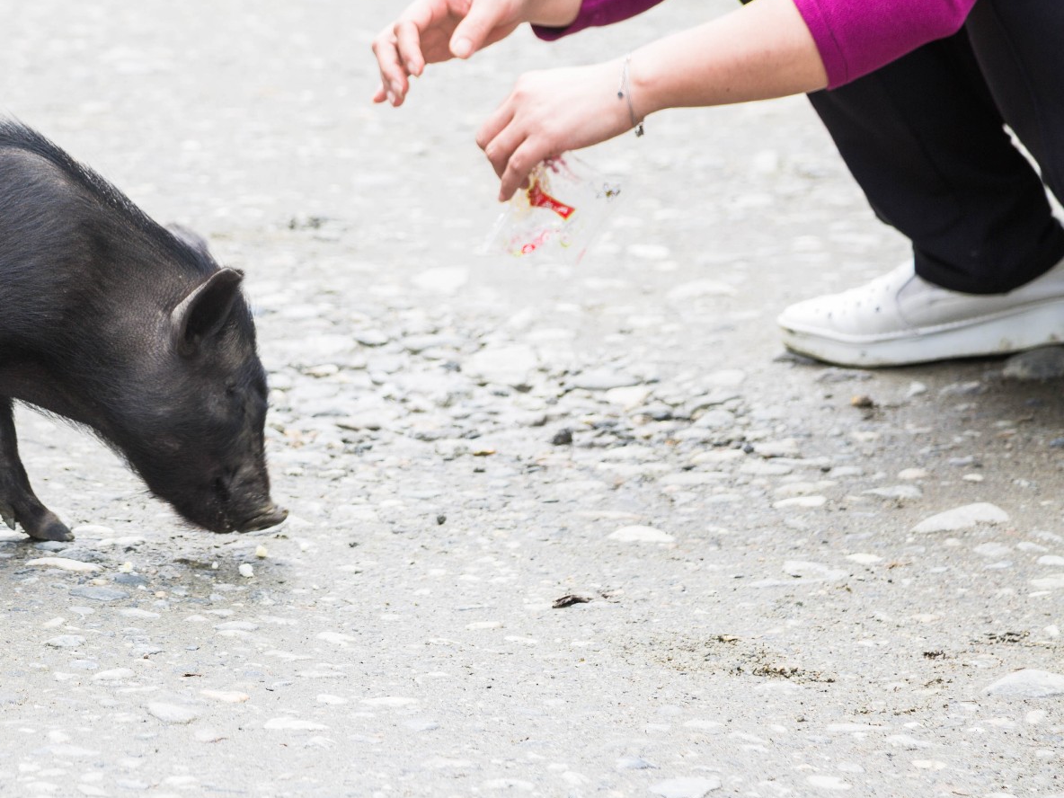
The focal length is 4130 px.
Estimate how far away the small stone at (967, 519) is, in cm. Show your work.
Edges: (912, 529), (1007, 513)
Real size ≈ 14.8 cm
Size in the image = sqrt((1007 - 912)^2 + (529 - 513)^2) = 96 px
Distance from the camera = focal length * real size / size in the image = 4130 * 14.8 / 96 = 636.7 cm
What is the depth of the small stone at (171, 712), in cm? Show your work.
Edges: (146, 710), (198, 715)
Real size ≈ 6.4 cm
Size in the image = sqrt((198 - 146)^2 + (715 - 710)^2) = 52 px
Distance from the camera = focal length * real size / size in the image = 4130 * 6.4 / 52 = 508.3 cm
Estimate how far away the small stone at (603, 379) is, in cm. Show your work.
Edges: (568, 381), (638, 380)
Real size ≈ 13.0 cm
Size in the image = sqrt((638 - 568)^2 + (381 - 380)^2) = 70 px
Distance from the camera = focal length * real size / size in the image = 4130 * 13.0 / 70 = 767.0 cm
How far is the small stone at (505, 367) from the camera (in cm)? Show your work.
Edges: (463, 362), (536, 373)
Real size ≈ 13.9 cm
Size in the image = sqrt((536 - 463)^2 + (373 - 362)^2) = 74 px
Distance from the camera = focal length * real size / size in the image = 4130 * 13.9 / 74 = 775.8 cm
